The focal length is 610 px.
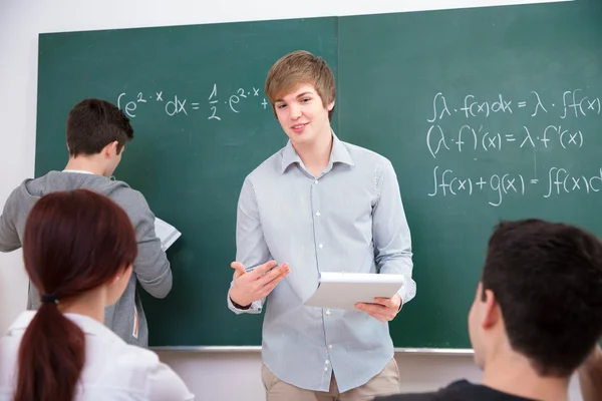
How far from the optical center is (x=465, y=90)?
2861 millimetres

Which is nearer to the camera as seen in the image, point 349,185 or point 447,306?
point 349,185

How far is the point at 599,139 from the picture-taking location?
2750 mm

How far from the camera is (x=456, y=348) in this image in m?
2.80

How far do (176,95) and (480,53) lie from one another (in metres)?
1.51

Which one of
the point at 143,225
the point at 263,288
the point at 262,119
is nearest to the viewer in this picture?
the point at 263,288

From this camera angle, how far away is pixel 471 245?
9.26 ft

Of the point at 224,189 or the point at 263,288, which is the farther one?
the point at 224,189

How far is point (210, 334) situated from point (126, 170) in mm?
931

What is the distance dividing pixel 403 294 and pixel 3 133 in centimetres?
236

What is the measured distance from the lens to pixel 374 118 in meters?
2.91

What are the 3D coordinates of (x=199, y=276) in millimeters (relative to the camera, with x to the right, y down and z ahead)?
(-503, 374, 3008)

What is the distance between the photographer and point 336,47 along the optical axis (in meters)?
2.96

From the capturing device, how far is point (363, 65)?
116 inches

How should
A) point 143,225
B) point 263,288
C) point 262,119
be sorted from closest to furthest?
point 263,288 → point 143,225 → point 262,119

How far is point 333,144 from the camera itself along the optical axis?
241cm

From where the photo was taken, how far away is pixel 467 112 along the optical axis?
2857mm

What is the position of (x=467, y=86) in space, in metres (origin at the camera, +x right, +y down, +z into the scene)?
(0.78, -0.54, 2.86)

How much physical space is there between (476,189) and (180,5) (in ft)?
5.85

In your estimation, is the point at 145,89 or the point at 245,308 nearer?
the point at 245,308

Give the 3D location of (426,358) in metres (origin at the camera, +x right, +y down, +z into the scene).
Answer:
(0.60, 0.75, 2.88)

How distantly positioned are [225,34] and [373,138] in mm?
925

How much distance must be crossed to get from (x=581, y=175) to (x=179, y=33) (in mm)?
2069
